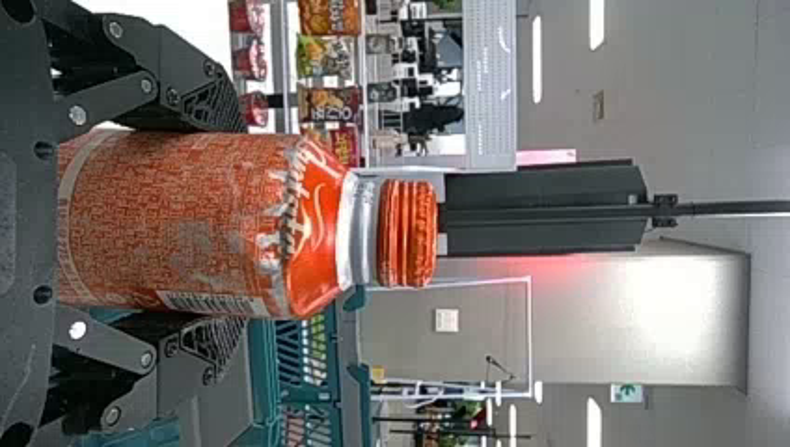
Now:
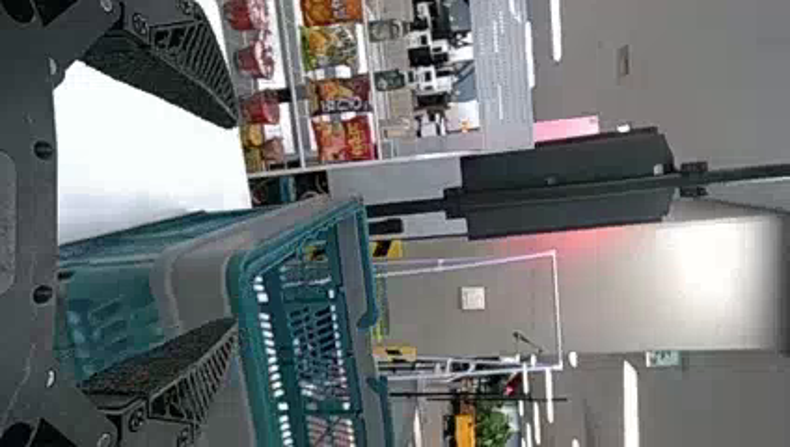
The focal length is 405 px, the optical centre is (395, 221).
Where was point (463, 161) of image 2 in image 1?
[447, 178]
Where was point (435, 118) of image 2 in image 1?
[416, 147]
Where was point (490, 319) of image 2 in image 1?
[462, 343]
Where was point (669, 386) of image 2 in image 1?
[633, 423]
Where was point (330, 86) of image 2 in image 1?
[322, 95]
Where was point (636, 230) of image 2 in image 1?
[605, 261]
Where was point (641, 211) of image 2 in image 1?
[615, 239]
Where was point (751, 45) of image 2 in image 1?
[714, 99]
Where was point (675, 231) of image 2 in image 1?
[642, 265]
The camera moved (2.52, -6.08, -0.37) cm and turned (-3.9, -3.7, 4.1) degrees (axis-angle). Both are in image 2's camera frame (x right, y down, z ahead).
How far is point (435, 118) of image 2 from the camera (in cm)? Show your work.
Match in image 1: (416, 147)
Lens distortion: small
Without the rotation = (416, 147) rotated by (3.9, 3.7, -4.1) degrees = (436, 115)
Parallax in y = 115 - 118 = -3 px, too small to triangulate
Depth by eye: about 761.9 cm
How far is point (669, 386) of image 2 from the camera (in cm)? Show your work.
Match in image 1: (633, 423)
Lens distortion: small
Without the rotation = (633, 423) rotated by (3.9, 3.7, -4.1) degrees = (675, 379)
Parallax in y = 379 - 386 = -7 px, too small to triangulate
Depth by eye: about 315.0 cm
